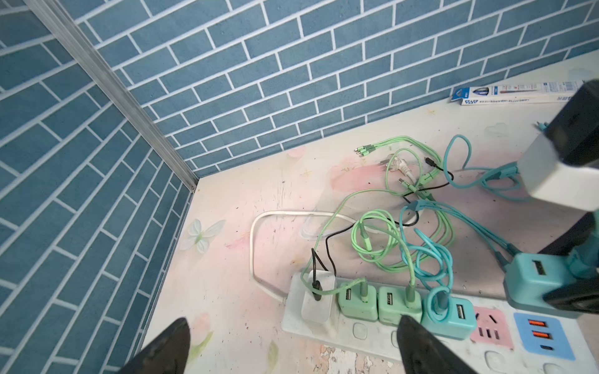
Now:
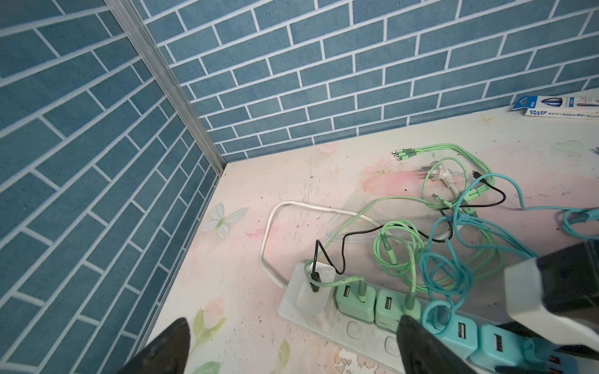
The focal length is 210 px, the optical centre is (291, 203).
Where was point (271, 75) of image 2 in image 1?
[233, 89]
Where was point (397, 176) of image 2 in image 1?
[361, 171]
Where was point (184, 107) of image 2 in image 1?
[148, 128]
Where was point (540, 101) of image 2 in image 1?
[472, 91]
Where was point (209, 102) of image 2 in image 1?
[173, 120]
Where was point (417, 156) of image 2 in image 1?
[376, 150]
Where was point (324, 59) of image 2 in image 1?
[281, 70]
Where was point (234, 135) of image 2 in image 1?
[203, 149]
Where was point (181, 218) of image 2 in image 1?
[156, 239]
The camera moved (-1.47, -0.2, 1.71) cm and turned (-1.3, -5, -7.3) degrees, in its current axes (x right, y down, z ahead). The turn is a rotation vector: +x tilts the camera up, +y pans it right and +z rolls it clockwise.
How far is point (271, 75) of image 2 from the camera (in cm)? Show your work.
Match in image 1: (233, 89)
Lens distortion: small, but non-square pixels can throw off triangulation
Depth ~ 50.3 cm
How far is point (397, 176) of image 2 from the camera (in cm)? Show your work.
Match in image 1: (361, 171)
Lens distortion: small
Corrected for the turn = (361, 171) rotated by (1.3, 5, 7.3) degrees = (386, 176)
Shift in x = 386 - 397 = -11 px
Pixels from centre = 386 - 291 = 95 px
Depth = (focal length * move right - pixels from centre * move ahead) / shift = (210 * (-1.47) - 95 * 1.71) / (-11) = (-308.7 - 162.45) / (-11) = -471.15 / (-11) = 42.8 cm
